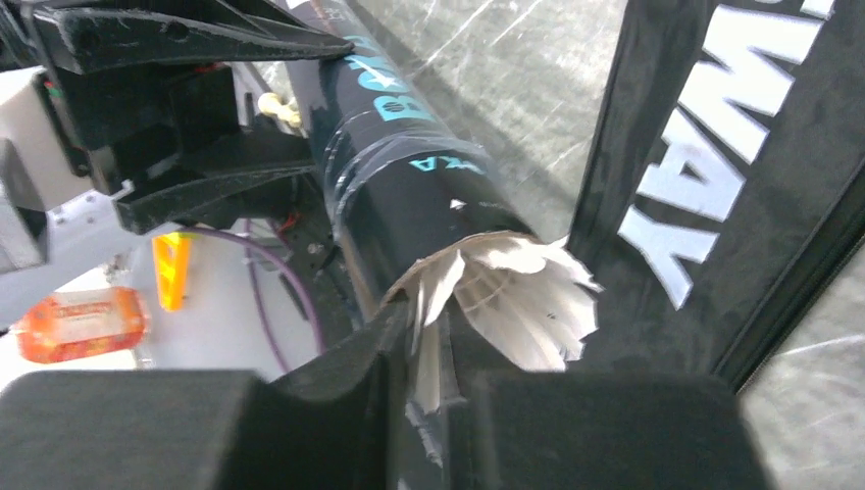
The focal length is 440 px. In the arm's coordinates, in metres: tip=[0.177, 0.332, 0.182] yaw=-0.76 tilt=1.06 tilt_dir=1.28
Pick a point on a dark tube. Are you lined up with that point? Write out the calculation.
Dark tube: pixel (412, 196)
Where the gripper would land, going straight down: (595, 277)
Error right in the picture: about 0.004 m
Error up in the picture: about 0.033 m
Picture right, in the arm's axes = (cos(yaw), sin(yaw)) = (cos(-0.76), sin(-0.76)) = (0.725, -0.689)
Picture up, in the arm's axes = (-sin(yaw), cos(yaw)) = (0.689, 0.725)
Move = error right * picture right + error up * picture up = 0.004 * (0.725, -0.689) + 0.033 * (0.689, 0.725) = (0.026, 0.021) m
New position = tip + move = (0.177, 0.332) + (0.026, 0.021) = (0.203, 0.353) m
Distance to move = sqrt(0.026^2 + 0.021^2) = 0.033 m
Lined up (within 0.02 m)? 0.033 >= 0.02, so no
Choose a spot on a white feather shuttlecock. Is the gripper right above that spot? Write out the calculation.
White feather shuttlecock: pixel (517, 296)
Where the gripper would land, going straight down: (595, 277)
Error right in the picture: about 0.025 m, after correcting for the viewing angle (in raw pixels, the point is left of the landing spot)
Error up in the picture: about 0.001 m
Picture right, in the arm's axes = (cos(yaw), sin(yaw)) = (cos(-0.76), sin(-0.76)) = (0.725, -0.689)
Picture up, in the arm's axes = (-sin(yaw), cos(yaw)) = (0.689, 0.725)
Move = error right * picture right + error up * picture up = 0.025 * (0.725, -0.689) + 0.001 * (0.689, 0.725) = (0.019, -0.017) m
New position = tip + move = (0.177, 0.332) + (0.019, -0.017) = (0.196, 0.315) m
Distance to move = sqrt(0.019^2 + (-0.017)^2) = 0.025 m
Lined up (within 0.02 m)? 0.025 >= 0.02, so no
